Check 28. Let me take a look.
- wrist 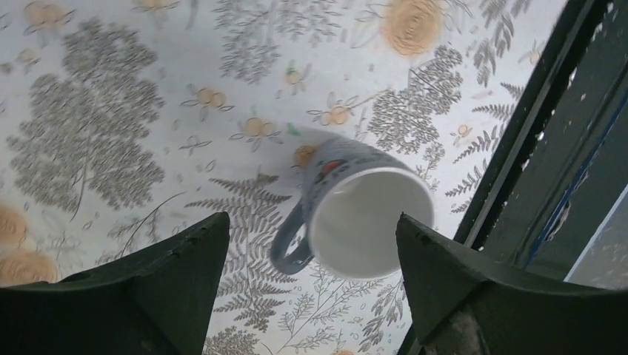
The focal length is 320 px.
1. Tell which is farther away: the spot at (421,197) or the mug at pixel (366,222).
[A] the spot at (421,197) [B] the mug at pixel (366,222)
B
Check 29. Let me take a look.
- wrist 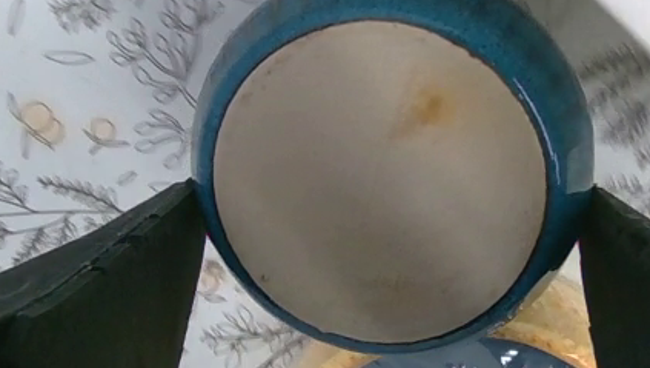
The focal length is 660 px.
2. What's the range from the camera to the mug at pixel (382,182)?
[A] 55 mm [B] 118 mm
B
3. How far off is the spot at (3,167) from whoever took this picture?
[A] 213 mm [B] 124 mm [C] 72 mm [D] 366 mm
A
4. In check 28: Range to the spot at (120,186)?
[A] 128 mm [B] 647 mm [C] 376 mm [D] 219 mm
D
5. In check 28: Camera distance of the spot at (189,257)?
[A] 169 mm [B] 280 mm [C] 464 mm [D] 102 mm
D
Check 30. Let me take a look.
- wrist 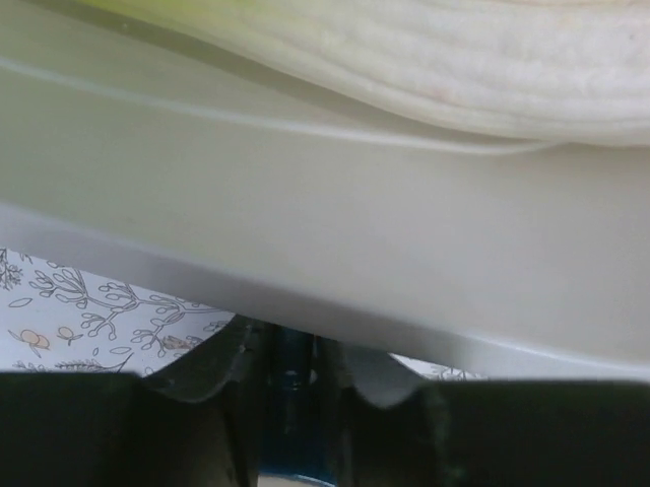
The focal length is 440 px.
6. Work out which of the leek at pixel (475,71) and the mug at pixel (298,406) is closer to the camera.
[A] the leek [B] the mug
A
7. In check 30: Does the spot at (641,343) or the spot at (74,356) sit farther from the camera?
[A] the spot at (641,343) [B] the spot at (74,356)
B
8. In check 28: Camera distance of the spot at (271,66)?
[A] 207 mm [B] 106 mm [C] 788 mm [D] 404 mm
A
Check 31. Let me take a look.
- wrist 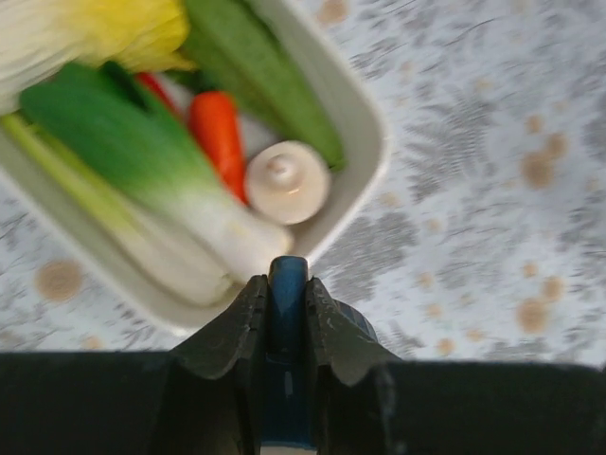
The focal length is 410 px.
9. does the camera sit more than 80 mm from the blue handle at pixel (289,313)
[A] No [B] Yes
B
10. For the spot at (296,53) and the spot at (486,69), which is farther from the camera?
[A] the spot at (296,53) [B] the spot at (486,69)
B
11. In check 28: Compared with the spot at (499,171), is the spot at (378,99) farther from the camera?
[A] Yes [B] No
B
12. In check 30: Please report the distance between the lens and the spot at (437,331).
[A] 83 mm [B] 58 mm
A
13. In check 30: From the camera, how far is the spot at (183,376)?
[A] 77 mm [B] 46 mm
A
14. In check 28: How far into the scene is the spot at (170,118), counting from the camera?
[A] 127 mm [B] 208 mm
B
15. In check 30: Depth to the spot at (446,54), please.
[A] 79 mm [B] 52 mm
A
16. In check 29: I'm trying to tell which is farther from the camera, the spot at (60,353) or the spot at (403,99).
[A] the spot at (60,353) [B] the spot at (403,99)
B
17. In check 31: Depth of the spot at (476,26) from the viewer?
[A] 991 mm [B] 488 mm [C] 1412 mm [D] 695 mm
B
